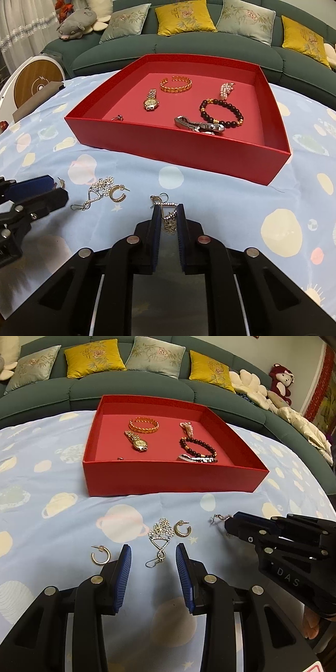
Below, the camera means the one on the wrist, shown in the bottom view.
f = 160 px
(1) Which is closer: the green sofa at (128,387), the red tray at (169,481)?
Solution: the red tray
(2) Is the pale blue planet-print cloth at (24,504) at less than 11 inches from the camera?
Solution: yes
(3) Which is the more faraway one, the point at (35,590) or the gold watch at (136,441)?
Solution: the gold watch at (136,441)
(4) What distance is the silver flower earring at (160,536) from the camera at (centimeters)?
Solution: 15.2 centimeters
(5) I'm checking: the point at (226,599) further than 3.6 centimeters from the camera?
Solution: yes
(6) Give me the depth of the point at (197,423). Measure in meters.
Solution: 0.352 meters
